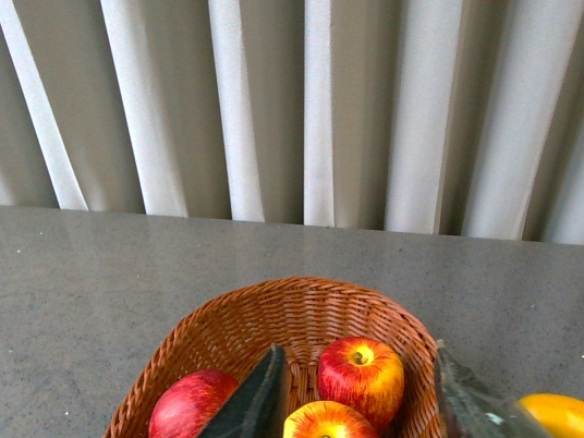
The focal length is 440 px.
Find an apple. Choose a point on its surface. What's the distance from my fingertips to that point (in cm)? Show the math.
Where the fingertips would meet: at (354, 359), depth ≈ 10.2 cm
Apple: at (360, 369), depth ≈ 32.5 cm
Forward = object depth − fingertip depth = 32.5 − 10.2 = 22.3 cm
Right of the fingertips ≈ 2.3 cm
Down from the fingertips ≈ 5.5 cm
Total distance = √(forward² + right² + down²) = √(22.3² + 2.3² + 5.5²) = 23.1 cm
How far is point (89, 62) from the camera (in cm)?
61.6
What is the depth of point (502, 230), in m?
0.668
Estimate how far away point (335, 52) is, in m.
0.525
